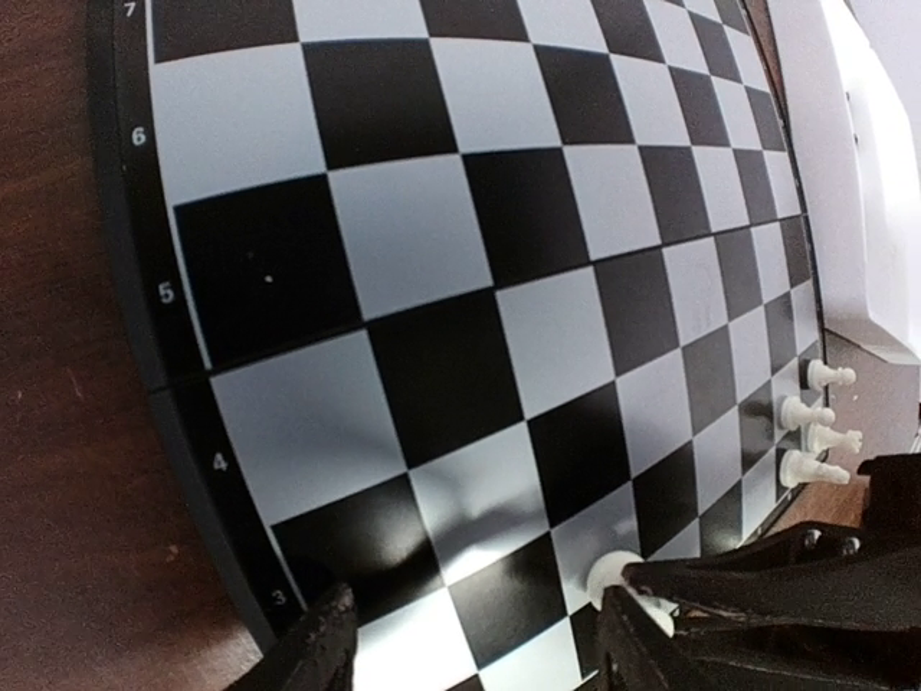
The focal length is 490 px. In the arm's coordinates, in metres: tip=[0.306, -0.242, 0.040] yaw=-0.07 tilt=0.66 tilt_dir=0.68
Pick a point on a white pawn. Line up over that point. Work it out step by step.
White pawn: pixel (800, 468)
Going straight down, the gripper lands at: (445, 583)
Gap right in the image ≈ 0.171 m
Gap up in the image ≈ 0.005 m
Image right, in the arm's axes = (cos(yaw), sin(yaw)) = (cos(-0.07), sin(-0.07)) = (0.998, -0.070)
Image up, in the arm's axes = (-sin(yaw), cos(yaw)) = (0.070, 0.998)
Move = gap right · image right + gap up · image up = 0.171 · (0.998, -0.070) + 0.005 · (0.070, 0.998) = (0.171, -0.007) m
New position = tip + move = (0.306, -0.242) + (0.171, -0.007) = (0.477, -0.249) m
Distance to move = √(0.171² + (-0.007)²) = 0.171 m
Lined up already (within 0.02 m)? 0.171 ≥ 0.02, so no
